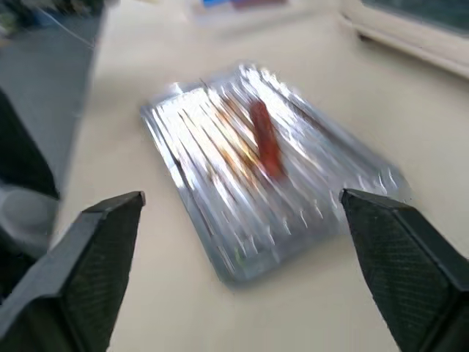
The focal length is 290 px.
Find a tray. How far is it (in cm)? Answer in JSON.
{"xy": [253, 220], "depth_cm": 20.2}
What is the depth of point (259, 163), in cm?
24.0
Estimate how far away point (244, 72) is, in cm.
34.3
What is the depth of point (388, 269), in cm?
7.2
